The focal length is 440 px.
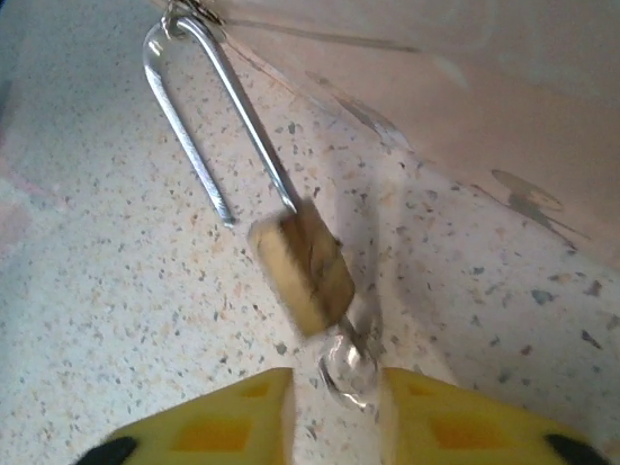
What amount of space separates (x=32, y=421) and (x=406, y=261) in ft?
0.596

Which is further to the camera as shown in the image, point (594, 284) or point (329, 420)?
point (329, 420)

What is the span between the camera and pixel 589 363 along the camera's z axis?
0.271 ft

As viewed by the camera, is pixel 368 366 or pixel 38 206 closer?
pixel 368 366

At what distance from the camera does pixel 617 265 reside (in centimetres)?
8.5

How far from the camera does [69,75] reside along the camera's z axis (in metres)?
0.305

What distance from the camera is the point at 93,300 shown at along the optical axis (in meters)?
0.196

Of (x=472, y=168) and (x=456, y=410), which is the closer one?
(x=456, y=410)

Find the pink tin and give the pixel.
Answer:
(510, 88)

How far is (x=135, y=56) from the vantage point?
0.251 metres

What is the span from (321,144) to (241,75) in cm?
6.3

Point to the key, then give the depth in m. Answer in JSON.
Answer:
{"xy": [349, 366], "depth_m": 0.113}

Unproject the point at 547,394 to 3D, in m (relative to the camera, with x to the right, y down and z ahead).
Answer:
(0.047, 0.032, 0.085)

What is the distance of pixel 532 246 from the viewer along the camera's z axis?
95 mm

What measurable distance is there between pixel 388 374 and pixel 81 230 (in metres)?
0.191

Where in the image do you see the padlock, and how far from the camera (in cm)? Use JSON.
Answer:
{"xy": [304, 267], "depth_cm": 9.3}

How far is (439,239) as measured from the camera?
4.29 inches

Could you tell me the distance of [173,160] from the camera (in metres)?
0.193

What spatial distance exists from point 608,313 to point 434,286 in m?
0.036

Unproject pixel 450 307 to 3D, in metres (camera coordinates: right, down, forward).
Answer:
(0.033, 0.018, 0.102)
